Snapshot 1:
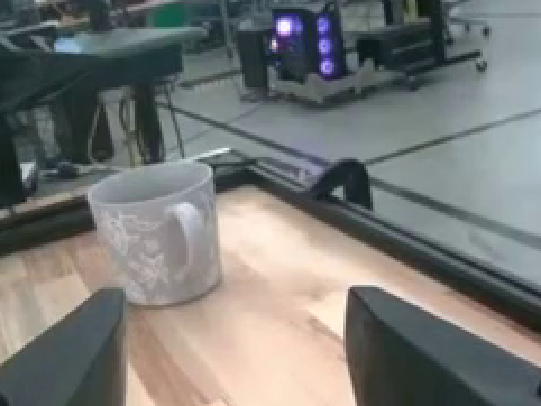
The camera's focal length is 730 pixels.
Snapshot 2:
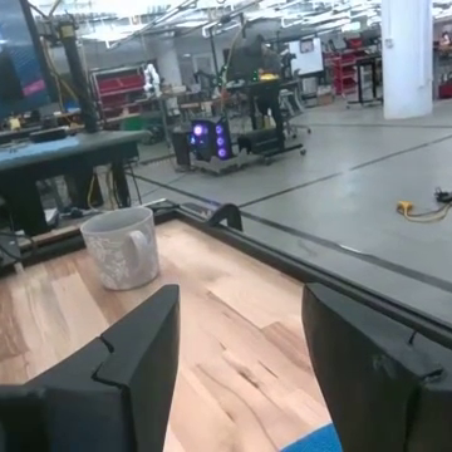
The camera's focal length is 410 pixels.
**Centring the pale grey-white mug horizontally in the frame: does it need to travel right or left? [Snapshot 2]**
Right.

